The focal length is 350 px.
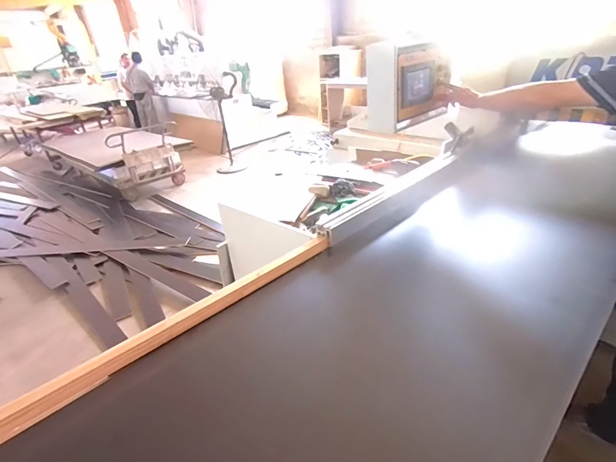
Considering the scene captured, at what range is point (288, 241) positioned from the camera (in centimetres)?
178.7

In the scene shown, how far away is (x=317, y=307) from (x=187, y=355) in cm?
32.5

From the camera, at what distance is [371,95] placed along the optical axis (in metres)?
1.43

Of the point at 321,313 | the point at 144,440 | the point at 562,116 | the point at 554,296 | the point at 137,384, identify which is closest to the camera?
the point at 144,440

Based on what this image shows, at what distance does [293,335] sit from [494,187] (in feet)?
4.47

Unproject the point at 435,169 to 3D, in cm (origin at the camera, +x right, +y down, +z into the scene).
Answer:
(55.3, -26.6, 153.2)

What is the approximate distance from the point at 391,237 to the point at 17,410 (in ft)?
3.87

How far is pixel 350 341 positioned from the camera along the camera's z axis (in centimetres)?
82.0

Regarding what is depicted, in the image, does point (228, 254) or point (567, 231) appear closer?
point (567, 231)

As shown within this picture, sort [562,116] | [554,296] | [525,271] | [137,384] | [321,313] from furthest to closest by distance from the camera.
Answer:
[562,116]
[525,271]
[554,296]
[321,313]
[137,384]

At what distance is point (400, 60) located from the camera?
1.34 m

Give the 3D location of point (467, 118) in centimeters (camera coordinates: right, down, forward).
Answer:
(96.2, -67.6, 212.6)

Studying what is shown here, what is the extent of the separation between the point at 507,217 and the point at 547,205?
0.18 m

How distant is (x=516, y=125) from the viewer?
209.7cm

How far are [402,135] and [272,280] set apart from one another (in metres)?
1.78

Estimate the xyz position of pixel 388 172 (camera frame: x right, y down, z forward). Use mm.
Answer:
(438, -320, 1916)

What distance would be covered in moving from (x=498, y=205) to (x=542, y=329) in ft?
1.93

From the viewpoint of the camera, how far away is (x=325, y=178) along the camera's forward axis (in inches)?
75.22

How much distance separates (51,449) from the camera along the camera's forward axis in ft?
2.12

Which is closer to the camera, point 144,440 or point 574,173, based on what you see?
point 144,440

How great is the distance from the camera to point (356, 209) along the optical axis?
4.048ft

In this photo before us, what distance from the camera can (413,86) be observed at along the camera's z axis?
1.40 m

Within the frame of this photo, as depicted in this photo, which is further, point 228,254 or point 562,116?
point 562,116
